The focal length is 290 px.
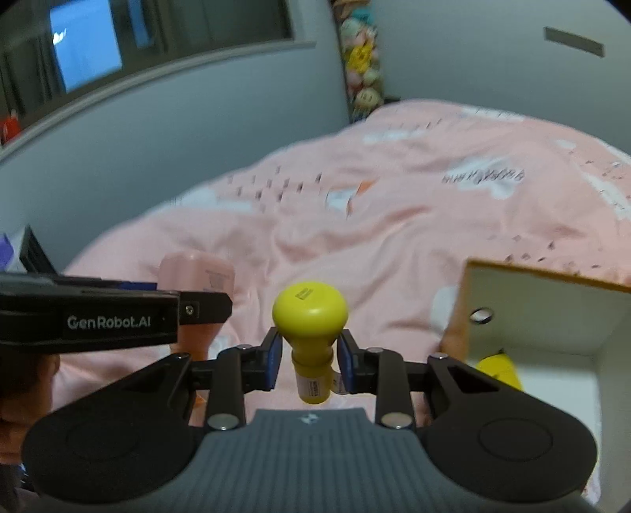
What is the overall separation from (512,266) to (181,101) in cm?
133.0

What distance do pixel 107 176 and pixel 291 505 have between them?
4.147 feet

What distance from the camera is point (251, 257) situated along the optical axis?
37.5 centimetres

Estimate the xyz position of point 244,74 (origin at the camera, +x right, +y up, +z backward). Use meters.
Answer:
(-0.322, 0.964, -1.229)

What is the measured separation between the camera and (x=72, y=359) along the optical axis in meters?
0.197

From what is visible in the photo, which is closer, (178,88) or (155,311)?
(155,311)

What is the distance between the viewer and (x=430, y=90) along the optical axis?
5.177ft

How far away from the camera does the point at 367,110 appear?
1.808 m

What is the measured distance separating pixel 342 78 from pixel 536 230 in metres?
1.887

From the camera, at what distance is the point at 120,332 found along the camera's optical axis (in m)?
0.075

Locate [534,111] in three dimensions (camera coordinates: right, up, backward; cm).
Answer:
(135.6, 93.7, -120.1)

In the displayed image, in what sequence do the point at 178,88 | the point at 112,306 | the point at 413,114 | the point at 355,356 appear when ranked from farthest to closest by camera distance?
the point at 178,88
the point at 413,114
the point at 355,356
the point at 112,306

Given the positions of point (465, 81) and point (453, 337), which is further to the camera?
point (465, 81)

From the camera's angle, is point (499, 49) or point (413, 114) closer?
point (413, 114)

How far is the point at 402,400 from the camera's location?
0.064m

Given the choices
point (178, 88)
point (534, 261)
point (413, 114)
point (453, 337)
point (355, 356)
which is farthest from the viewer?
point (178, 88)

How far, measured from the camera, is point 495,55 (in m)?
1.151

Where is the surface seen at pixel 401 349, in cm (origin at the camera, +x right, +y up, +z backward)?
(8.6, -7.7, -26.2)

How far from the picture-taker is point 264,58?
1.270m

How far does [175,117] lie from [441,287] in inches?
49.04

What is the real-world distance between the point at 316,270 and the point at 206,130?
116.9cm

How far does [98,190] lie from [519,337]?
1.302 m

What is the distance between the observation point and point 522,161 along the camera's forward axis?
1.415ft
